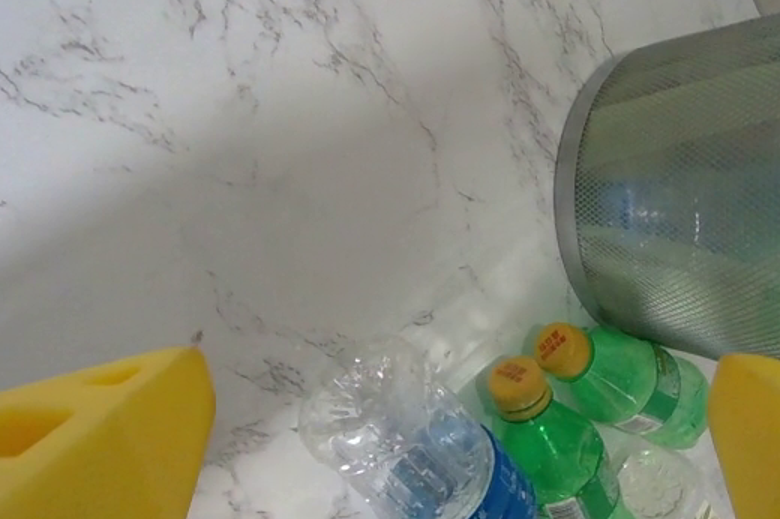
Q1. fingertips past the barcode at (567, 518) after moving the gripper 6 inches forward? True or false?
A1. true

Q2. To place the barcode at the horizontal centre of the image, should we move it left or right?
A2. left

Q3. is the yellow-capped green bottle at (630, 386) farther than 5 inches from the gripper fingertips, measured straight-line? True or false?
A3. true

